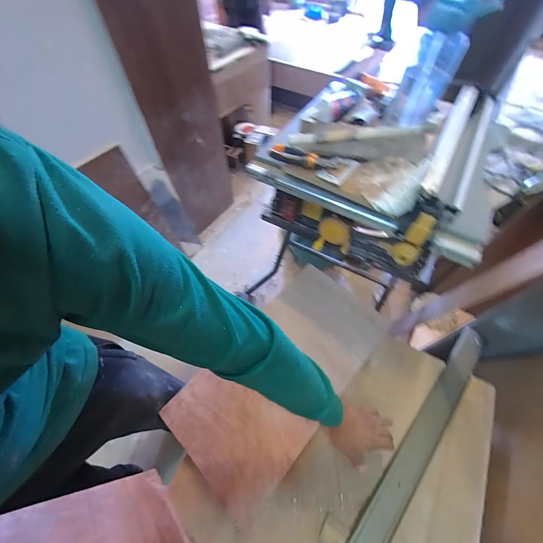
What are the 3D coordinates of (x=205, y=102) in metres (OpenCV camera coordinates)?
(-0.336, -0.865, 1.290)

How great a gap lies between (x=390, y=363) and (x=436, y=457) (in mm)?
213

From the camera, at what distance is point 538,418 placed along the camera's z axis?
606 millimetres

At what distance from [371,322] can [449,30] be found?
67.7 cm

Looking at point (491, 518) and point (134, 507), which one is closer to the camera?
point (134, 507)

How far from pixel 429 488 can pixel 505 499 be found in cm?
21.3

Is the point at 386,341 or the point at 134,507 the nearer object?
the point at 134,507

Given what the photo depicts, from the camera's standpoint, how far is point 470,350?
686mm

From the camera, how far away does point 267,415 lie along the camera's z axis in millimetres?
623

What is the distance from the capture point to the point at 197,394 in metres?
0.646

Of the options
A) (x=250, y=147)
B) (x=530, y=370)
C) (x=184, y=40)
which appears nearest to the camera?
(x=530, y=370)

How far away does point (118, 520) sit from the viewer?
0.369m

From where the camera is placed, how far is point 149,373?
625 millimetres

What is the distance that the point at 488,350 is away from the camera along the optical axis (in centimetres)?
73.8

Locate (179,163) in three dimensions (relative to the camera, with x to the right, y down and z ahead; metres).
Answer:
(-0.505, -0.595, 1.393)

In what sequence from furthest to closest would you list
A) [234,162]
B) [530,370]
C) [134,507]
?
[234,162] → [530,370] → [134,507]

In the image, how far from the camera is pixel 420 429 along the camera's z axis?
1.948 feet

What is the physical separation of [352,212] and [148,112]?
3.753 feet

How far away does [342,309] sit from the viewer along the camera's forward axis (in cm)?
78.8

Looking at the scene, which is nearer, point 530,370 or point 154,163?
point 530,370

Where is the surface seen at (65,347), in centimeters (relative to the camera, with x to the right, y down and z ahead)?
(-36.9, 13.6, 45.3)

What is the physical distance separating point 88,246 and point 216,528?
69.4 centimetres

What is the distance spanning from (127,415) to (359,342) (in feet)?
2.090
